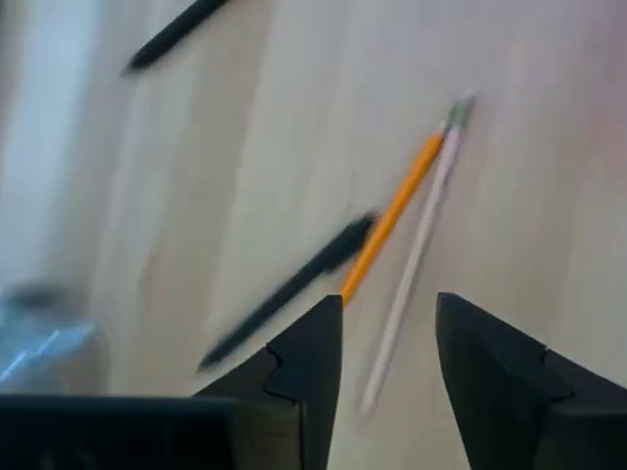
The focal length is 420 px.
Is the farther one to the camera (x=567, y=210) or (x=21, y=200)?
(x=21, y=200)

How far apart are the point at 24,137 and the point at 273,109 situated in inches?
8.27

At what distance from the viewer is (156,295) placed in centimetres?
28.4

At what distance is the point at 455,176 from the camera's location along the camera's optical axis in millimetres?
223

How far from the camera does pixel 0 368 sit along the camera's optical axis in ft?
1.011

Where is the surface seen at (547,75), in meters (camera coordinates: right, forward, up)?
(0.120, 0.209, 0.082)

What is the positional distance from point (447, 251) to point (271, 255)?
0.338 feet

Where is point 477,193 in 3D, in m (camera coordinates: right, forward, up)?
(0.086, 0.218, 0.022)

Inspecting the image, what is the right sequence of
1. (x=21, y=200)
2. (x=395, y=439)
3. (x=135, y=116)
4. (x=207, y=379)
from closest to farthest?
(x=395, y=439) < (x=207, y=379) < (x=135, y=116) < (x=21, y=200)

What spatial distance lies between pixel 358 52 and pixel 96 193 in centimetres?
20.5

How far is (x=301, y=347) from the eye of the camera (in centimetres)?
7.4

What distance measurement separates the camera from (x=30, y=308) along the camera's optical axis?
0.317 meters

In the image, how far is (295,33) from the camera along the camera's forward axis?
10.24 inches

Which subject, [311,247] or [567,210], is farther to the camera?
[311,247]

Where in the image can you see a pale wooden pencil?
(412,273)

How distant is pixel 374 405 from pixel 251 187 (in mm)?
147

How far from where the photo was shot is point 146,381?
0.926 feet

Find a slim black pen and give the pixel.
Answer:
[285,293]

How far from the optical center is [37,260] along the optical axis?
323 mm
